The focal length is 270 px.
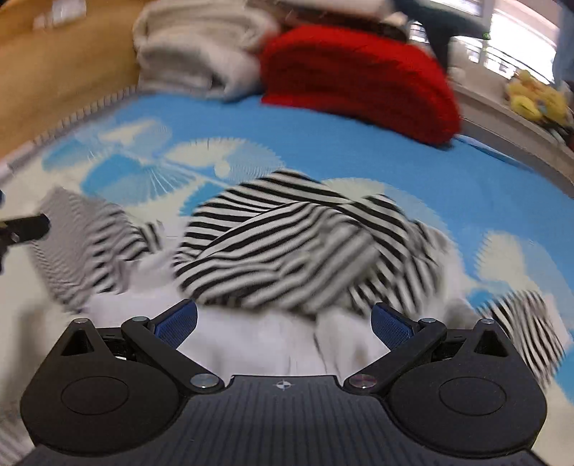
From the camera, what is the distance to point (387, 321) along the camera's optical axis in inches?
4.38

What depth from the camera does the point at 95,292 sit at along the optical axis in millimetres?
246

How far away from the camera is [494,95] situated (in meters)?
0.87

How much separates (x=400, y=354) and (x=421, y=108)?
0.68 meters

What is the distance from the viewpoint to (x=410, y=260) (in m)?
0.28

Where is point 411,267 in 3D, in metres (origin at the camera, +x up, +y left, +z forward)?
(-0.031, -0.142, 0.279)

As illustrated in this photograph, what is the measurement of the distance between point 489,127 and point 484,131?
0.10 m

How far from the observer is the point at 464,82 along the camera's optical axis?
819 mm

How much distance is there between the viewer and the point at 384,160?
1.751 ft

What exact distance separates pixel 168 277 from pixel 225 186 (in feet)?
0.66

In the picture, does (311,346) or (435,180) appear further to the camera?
(435,180)

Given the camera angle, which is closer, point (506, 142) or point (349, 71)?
point (349, 71)

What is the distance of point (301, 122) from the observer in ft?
2.08

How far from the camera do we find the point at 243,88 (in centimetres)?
70.9

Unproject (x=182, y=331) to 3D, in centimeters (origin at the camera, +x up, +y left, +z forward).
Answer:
(-4.0, 4.5, 10.8)

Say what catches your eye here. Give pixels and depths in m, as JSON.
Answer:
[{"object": "black-and-white striped garment", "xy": [294, 247], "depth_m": 0.285}]

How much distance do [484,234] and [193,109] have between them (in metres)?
0.79

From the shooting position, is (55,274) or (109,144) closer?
(55,274)
